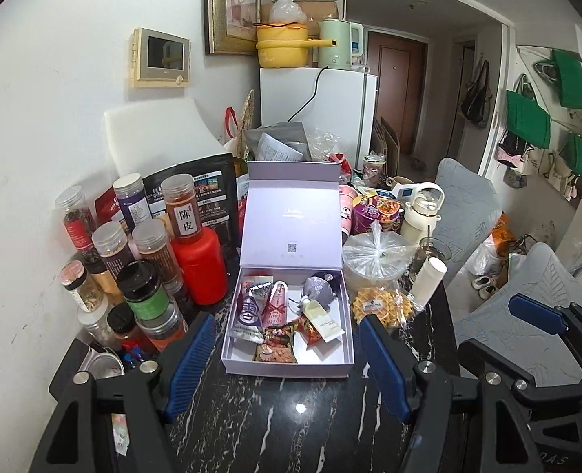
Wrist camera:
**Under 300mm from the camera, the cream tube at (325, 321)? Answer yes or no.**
No.

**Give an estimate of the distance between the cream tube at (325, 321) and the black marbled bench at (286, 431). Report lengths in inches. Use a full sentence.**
The distance of the cream tube at (325, 321) from the black marbled bench at (286, 431) is about 8.4in.

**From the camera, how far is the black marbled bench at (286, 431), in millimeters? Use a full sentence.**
The black marbled bench at (286, 431) appears at a camera distance of 312mm.

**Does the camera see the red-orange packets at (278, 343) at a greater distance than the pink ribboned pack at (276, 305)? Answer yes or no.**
No.

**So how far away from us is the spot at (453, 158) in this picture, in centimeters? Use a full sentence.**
The z-distance from the camera to the spot at (453, 158) is 248.5cm.

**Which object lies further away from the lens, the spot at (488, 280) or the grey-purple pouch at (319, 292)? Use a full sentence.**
Comparing the spot at (488, 280) with the grey-purple pouch at (319, 292), the object at greater depth is the spot at (488, 280).

